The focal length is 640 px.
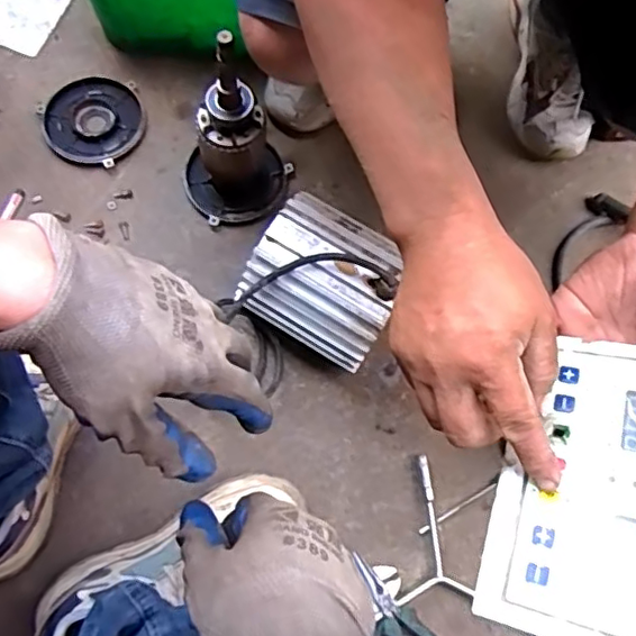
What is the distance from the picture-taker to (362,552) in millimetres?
730

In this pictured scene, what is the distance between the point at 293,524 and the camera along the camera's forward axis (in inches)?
13.24

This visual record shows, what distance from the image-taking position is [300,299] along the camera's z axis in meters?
0.655

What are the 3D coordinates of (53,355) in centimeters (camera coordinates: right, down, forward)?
(-11.3, 1.4, 27.5)

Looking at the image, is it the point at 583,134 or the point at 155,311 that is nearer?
the point at 155,311

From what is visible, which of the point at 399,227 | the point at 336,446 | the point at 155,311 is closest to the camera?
the point at 155,311

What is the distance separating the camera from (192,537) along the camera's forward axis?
0.352 meters

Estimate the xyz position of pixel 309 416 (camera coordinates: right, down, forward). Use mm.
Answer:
(-10, 109, 763)

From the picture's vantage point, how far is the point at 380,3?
0.349 meters

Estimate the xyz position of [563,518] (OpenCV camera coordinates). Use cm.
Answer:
(13.4, 10.7, 36.8)

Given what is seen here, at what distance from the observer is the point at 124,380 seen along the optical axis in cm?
29.1

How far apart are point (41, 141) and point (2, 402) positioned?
435 millimetres

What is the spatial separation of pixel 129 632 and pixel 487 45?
0.841 m

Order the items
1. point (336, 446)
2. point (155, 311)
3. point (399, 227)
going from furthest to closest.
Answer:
point (336, 446) > point (399, 227) > point (155, 311)

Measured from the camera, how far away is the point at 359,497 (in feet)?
2.451

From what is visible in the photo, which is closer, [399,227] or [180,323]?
[180,323]

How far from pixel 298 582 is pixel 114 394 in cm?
12.3

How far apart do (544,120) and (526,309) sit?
1.865 ft

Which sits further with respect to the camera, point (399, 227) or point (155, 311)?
point (399, 227)

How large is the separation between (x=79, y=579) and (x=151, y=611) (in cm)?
13.2

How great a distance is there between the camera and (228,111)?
0.638 metres

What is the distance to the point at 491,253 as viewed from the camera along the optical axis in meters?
0.352

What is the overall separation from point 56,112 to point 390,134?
586 millimetres
